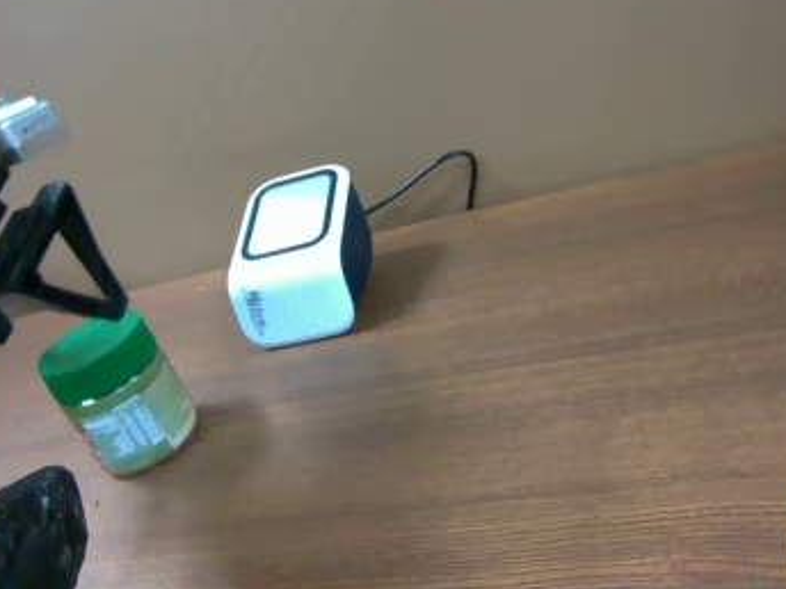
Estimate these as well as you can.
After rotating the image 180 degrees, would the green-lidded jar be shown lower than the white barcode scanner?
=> No.
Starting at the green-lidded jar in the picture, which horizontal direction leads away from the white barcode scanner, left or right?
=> Left.
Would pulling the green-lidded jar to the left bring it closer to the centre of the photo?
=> No.
